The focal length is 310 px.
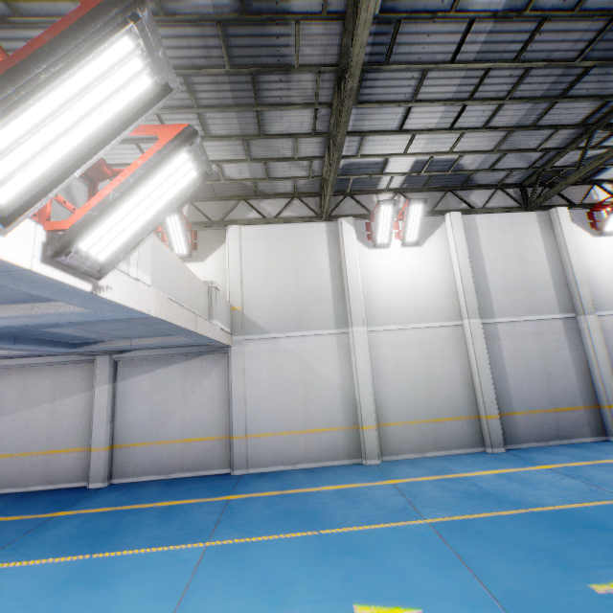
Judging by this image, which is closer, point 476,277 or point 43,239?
point 43,239

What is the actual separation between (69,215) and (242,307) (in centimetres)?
737

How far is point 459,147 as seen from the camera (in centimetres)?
938

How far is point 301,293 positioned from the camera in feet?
33.9

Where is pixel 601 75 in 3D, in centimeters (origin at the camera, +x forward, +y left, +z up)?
(723, -697, 546)

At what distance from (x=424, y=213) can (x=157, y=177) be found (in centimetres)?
922

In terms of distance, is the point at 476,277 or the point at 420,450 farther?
the point at 476,277

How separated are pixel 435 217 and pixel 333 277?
4384 mm

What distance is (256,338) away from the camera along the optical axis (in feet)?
32.7

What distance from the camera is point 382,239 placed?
10523 mm

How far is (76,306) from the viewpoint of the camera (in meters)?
3.46

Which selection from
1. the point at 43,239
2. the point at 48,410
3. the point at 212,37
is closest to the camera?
the point at 43,239

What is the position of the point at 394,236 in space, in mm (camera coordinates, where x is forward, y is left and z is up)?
(10898, -3116, 2503)

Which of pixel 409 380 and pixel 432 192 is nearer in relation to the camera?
pixel 409 380

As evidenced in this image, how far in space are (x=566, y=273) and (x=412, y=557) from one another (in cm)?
1095

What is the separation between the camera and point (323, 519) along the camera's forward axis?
6031 millimetres

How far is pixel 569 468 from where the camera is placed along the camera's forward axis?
767 cm

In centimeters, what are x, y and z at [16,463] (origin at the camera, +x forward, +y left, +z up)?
(912, 863, -466)

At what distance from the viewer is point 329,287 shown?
10414mm

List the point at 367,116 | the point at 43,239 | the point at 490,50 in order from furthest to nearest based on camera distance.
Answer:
the point at 367,116
the point at 490,50
the point at 43,239

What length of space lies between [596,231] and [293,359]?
39.5ft

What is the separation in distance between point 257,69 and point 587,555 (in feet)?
33.2

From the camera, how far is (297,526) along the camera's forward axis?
19.2 ft
